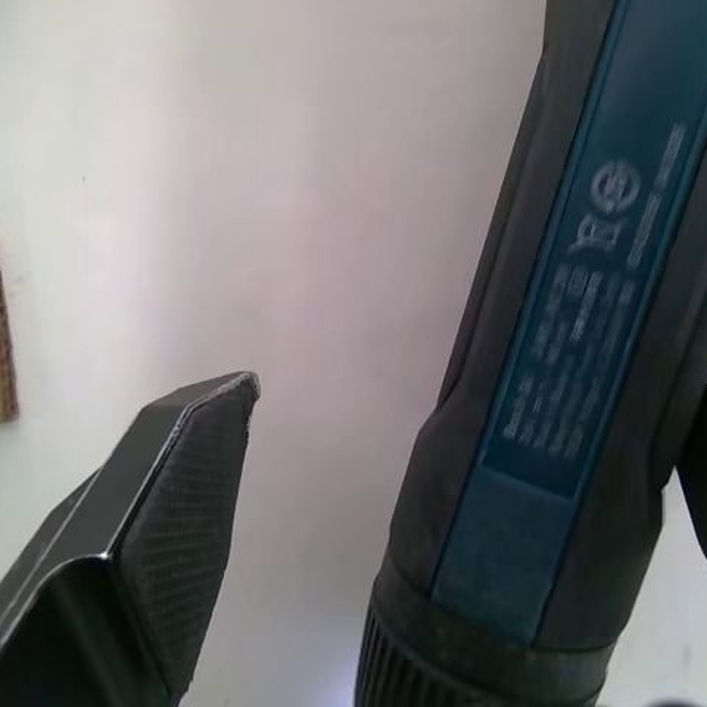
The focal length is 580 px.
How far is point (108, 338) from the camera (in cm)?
14.8
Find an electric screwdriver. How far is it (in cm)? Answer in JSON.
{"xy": [665, 103], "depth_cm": 6.8}
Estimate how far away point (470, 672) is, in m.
0.08
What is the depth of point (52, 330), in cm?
15.3
